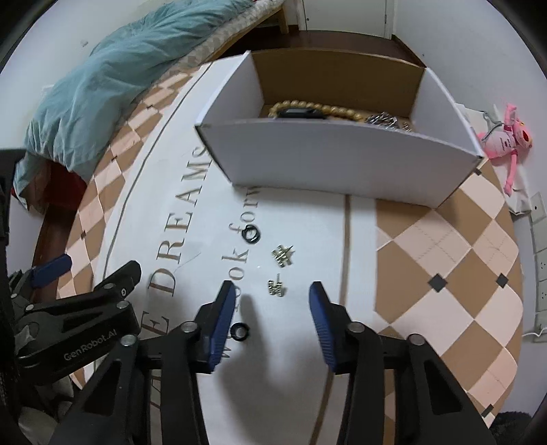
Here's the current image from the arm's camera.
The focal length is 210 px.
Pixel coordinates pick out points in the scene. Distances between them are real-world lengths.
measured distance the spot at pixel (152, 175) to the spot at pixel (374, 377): 0.247 m
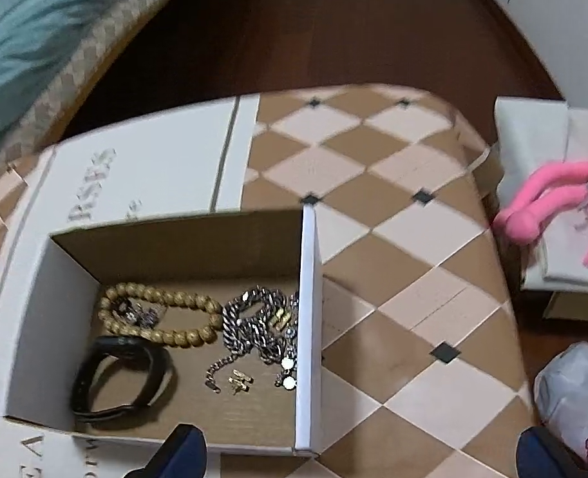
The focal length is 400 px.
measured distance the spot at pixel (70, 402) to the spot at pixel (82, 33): 0.676 m
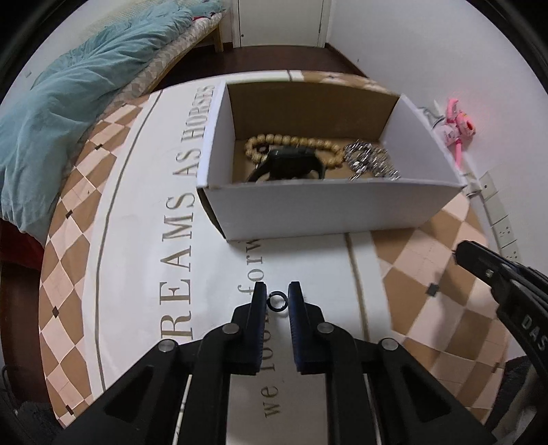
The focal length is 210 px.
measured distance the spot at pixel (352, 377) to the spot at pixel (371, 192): 0.093 m
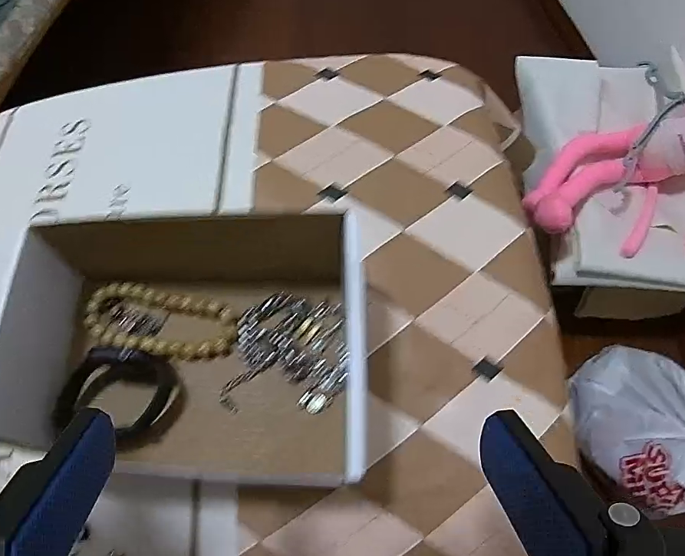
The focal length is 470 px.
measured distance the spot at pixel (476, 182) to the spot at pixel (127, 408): 0.259 m
